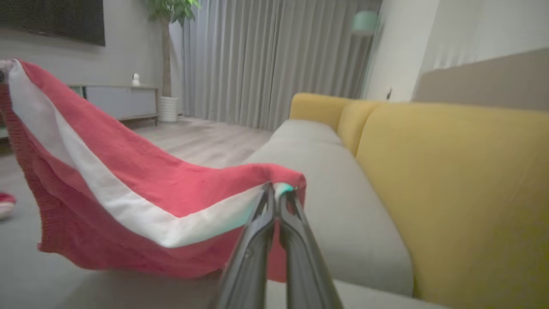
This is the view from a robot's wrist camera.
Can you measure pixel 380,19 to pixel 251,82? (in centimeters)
203.3 centimeters
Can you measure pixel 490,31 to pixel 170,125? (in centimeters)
333.5 centimeters
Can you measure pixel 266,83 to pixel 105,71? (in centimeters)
214.0 centimeters
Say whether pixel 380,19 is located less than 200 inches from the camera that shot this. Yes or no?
yes
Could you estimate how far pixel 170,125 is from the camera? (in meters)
3.011 meters
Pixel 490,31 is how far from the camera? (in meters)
1.137 meters
